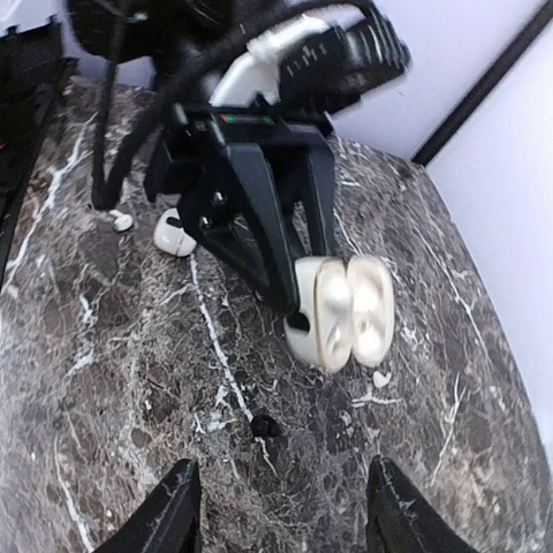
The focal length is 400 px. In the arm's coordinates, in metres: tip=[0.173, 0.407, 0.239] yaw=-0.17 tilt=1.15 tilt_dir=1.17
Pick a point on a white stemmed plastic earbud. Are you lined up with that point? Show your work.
White stemmed plastic earbud: pixel (123, 224)
Spot straight below the gripper: (149, 506)
Gap right in the image ~ -0.072 m
Gap up in the image ~ 0.256 m
Image right, in the arm's axes = (cos(yaw), sin(yaw)) = (cos(-0.17), sin(-0.17)) = (0.986, -0.169)
Image up, in the arm's axes = (-sin(yaw), cos(yaw)) = (0.169, 0.986)
Move = gap right * image right + gap up * image up = -0.072 * (0.986, -0.169) + 0.256 * (0.169, 0.986) = (-0.028, 0.265) m
Goal = tip + move = (0.173, 0.407) + (-0.028, 0.265) = (0.145, 0.672) m
Distance to move = sqrt((-0.028)**2 + 0.265**2) = 0.266 m
Lined up (within 0.02 m)? 0.266 >= 0.02, so no
